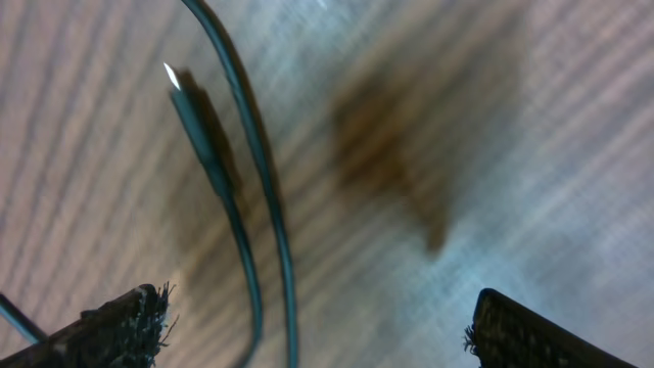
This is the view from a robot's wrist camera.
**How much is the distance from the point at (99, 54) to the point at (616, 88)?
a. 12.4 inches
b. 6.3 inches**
b.

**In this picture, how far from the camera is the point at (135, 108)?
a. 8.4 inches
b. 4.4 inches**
b.

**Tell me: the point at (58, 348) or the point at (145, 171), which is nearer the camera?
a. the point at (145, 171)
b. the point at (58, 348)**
b.

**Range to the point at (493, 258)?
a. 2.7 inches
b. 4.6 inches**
b.

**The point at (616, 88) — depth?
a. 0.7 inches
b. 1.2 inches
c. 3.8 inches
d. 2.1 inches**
c.

